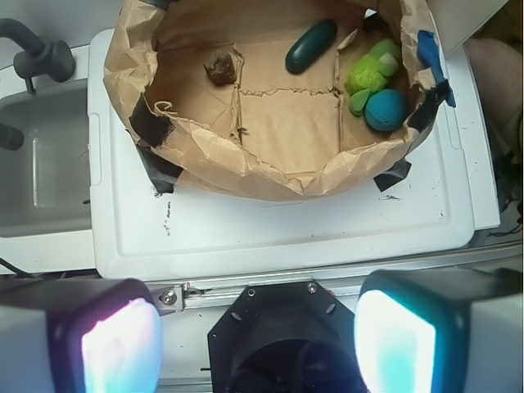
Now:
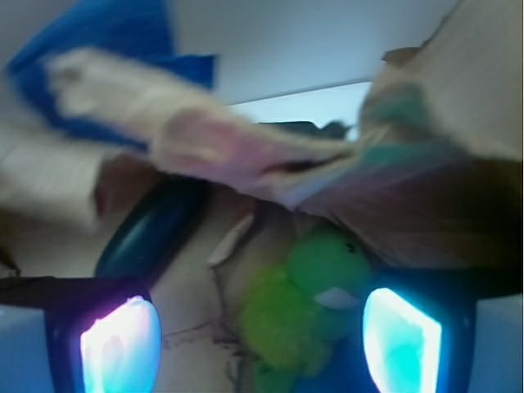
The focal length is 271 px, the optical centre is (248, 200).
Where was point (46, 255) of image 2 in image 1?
[258, 52]
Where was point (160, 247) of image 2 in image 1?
[316, 47]
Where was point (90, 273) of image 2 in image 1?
[279, 61]
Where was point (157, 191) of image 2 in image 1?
[317, 25]
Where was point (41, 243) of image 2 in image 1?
[256, 48]
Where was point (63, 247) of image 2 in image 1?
[267, 50]
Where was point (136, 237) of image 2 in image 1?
[308, 39]
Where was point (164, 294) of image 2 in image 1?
[311, 73]
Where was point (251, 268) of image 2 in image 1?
[351, 65]
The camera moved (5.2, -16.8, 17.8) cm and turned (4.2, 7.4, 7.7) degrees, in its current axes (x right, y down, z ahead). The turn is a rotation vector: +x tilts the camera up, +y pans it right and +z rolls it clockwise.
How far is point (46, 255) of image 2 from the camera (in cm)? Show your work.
Same point in image 1: (258, 52)
Lens distortion: too large to triangulate
Depth ≈ 12.8 cm
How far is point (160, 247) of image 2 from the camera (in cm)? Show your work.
Same point in image 1: (316, 47)
Lens distortion: small
With the camera's turn undone = (316, 47) rotated by (-4.2, -7.4, -7.7) degrees = (260, 70)
Parallax in y = 70 - 247 = -177 px
Pixels from centre = 70 - 200 = -130 px
Depth = (focal length · move down - pixels from centre · move ahead) / parallax = (271 · (-16.8) - (-130) · 17.8) / (-177) = (-4552.8 - (-2314)) / (-177) = -2238.8 / (-177) = 12.6 cm
